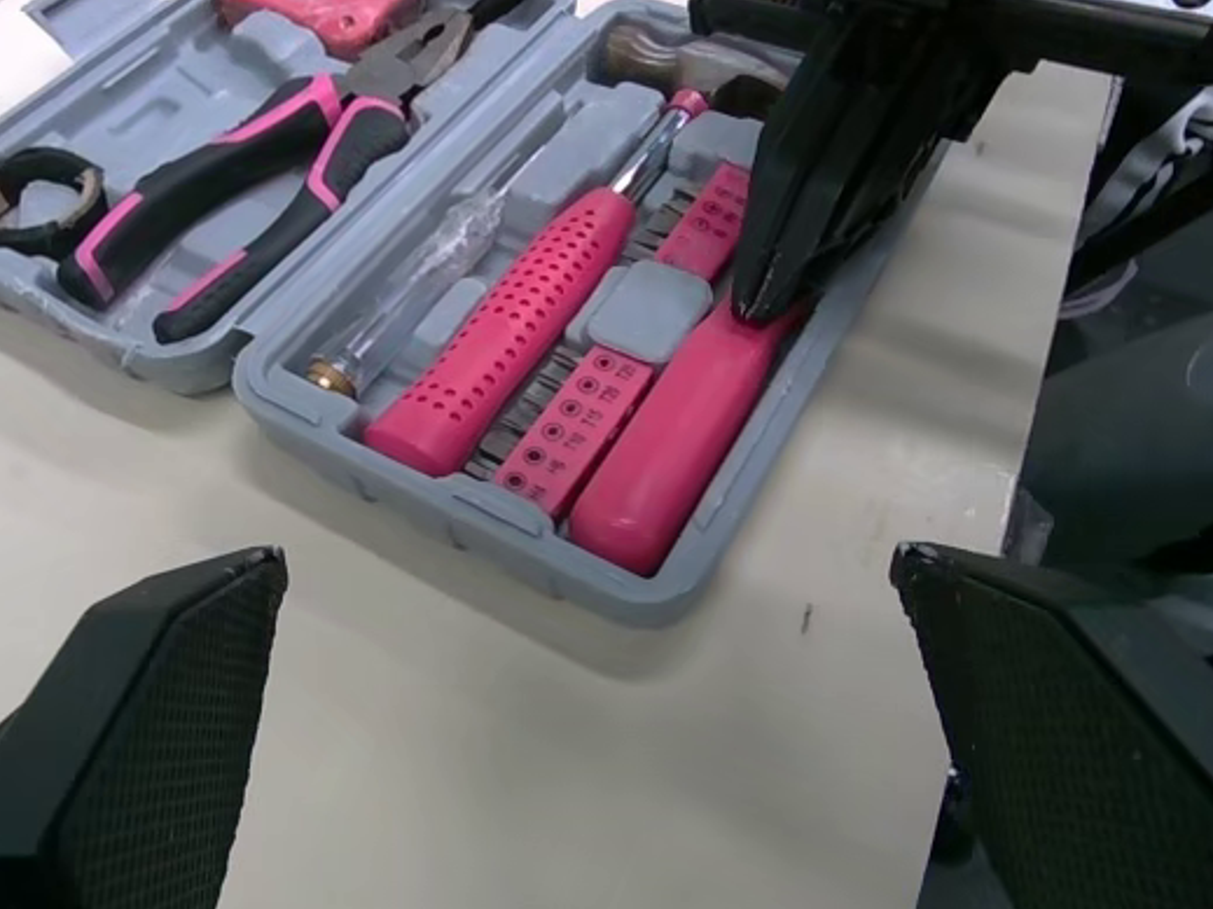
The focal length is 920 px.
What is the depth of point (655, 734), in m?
0.178
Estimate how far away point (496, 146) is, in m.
0.261
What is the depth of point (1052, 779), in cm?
7.3
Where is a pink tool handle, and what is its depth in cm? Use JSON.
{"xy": [442, 414], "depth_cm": 20.1}
